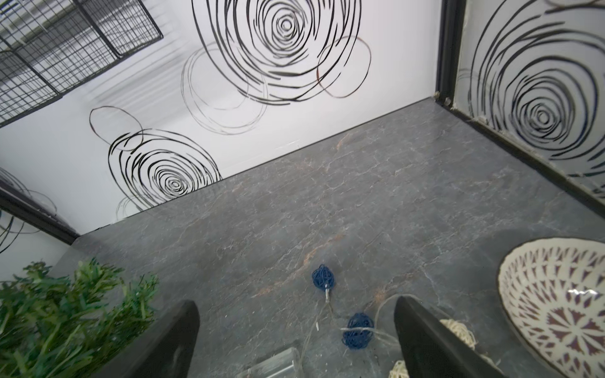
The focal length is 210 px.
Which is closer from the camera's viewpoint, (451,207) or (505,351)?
(505,351)

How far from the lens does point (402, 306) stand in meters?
0.093

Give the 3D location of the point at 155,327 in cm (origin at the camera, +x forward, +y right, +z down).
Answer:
(7.4, -5.0, 4.6)

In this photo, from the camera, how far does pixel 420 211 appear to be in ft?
1.039

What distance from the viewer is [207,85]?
0.488 meters

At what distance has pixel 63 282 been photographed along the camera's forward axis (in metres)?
0.175

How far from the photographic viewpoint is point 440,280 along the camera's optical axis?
249 mm

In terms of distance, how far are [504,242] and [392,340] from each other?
0.172m

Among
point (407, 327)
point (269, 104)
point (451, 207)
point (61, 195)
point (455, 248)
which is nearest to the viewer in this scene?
point (407, 327)

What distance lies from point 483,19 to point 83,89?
2.706ft

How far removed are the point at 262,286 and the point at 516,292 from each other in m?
0.296

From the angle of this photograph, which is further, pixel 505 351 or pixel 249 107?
pixel 249 107

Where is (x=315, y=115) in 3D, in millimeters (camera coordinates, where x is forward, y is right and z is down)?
(540, 48, -173)

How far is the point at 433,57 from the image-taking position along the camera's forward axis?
474 millimetres

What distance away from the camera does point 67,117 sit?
20.25 inches

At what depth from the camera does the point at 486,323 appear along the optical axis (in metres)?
0.210

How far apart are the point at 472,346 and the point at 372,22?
50.8 centimetres

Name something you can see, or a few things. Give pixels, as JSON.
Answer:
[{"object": "white perforated bowl", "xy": [556, 304]}]
